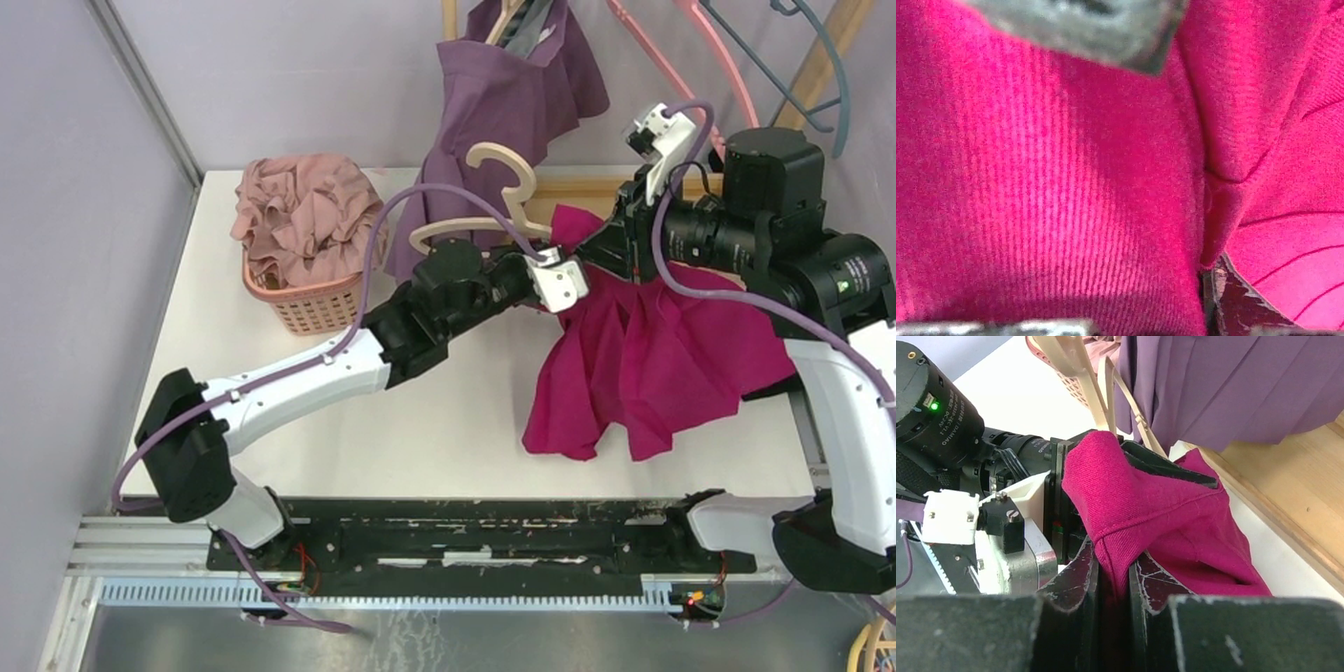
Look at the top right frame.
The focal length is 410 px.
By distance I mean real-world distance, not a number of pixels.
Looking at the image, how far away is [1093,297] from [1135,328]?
0.033 ft

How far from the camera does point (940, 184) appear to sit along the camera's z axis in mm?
54

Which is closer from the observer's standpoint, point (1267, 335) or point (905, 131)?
point (1267, 335)

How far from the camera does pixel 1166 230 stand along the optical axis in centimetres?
6.9

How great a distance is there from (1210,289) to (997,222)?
5.4cm

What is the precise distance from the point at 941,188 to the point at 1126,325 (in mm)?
34

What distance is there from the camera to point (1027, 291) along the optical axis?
6.0cm

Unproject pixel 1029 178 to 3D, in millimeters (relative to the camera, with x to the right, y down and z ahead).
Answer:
(-11, 1, 55)

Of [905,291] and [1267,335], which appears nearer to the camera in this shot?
[1267,335]

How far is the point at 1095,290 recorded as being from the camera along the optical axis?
62 mm

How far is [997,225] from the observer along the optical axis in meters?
0.06

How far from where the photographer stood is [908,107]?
0.172 feet

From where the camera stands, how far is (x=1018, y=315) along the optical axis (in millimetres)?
61

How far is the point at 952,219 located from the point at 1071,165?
16 millimetres

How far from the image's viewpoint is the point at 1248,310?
77 mm

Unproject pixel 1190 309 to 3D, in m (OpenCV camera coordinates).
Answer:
(0.012, 0.025, 0.070)

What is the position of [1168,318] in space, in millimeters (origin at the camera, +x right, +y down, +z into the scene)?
(8, 25, 67)

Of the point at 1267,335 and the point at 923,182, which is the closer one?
the point at 1267,335

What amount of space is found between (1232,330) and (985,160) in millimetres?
47

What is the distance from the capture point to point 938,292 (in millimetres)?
57
